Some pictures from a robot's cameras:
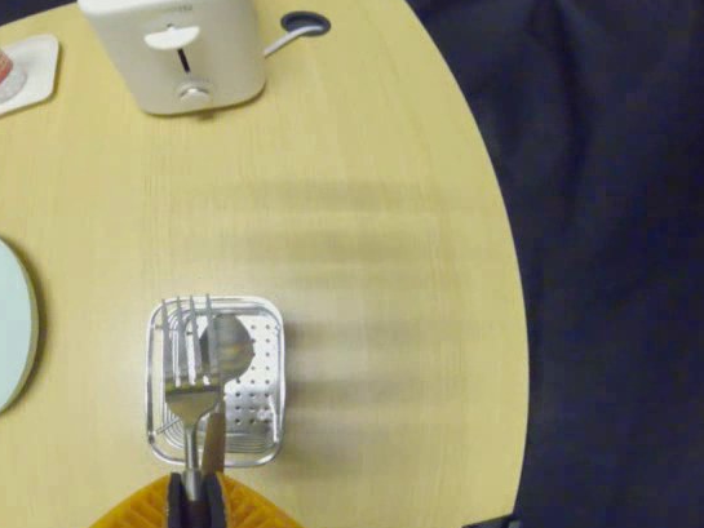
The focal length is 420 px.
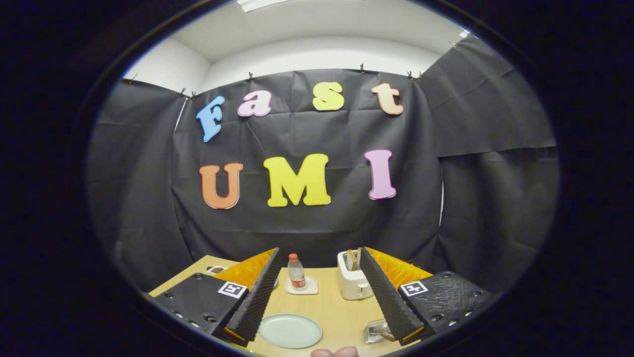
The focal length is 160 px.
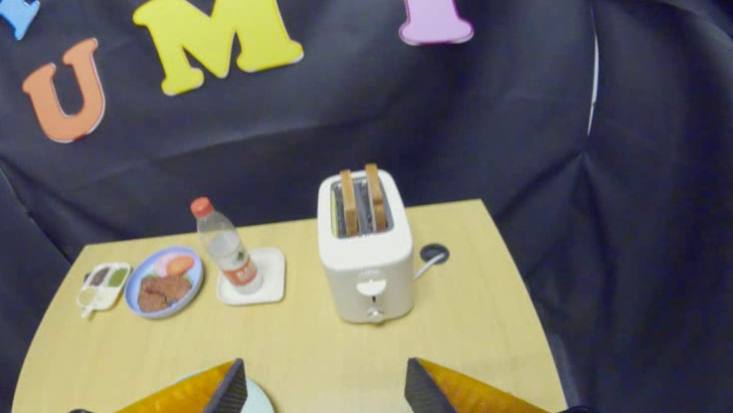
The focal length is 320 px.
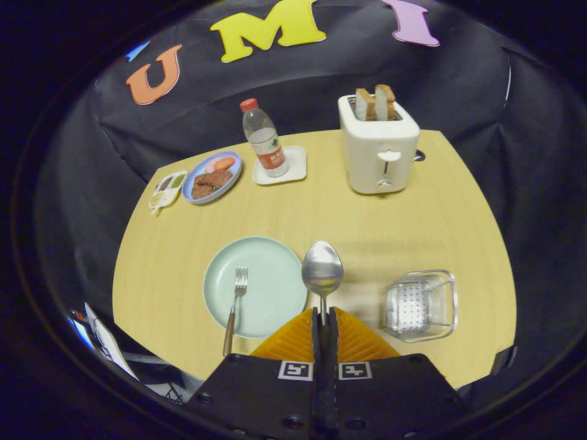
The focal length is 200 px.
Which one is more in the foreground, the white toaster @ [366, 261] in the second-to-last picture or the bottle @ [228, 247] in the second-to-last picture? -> white toaster
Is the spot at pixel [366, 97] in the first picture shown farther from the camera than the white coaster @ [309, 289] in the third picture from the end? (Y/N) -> N
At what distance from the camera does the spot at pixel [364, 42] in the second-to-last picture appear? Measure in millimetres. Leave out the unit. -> 593
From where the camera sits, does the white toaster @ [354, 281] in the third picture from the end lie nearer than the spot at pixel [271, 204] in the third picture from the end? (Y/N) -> Y
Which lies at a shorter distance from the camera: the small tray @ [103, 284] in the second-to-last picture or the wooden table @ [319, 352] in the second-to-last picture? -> wooden table
